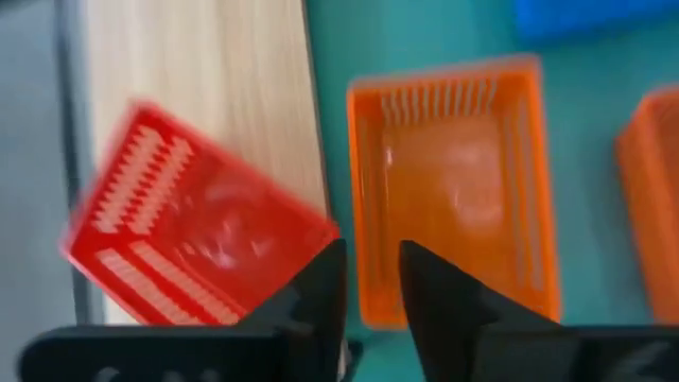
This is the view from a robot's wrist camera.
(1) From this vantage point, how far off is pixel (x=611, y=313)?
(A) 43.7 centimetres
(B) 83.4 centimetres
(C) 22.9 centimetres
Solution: (C)
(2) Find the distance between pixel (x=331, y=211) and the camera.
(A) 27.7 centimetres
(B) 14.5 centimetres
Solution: (A)
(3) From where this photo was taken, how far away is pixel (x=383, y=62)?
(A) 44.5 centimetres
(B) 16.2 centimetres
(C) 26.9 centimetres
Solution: (C)
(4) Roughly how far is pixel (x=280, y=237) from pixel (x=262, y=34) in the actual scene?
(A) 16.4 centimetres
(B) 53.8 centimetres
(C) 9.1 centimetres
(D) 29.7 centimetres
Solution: (A)
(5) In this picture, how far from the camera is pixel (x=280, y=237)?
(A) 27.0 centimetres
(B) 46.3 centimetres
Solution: (A)
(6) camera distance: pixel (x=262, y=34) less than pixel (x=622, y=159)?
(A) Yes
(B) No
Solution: (B)
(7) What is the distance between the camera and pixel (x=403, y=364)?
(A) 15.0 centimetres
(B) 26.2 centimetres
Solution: (B)
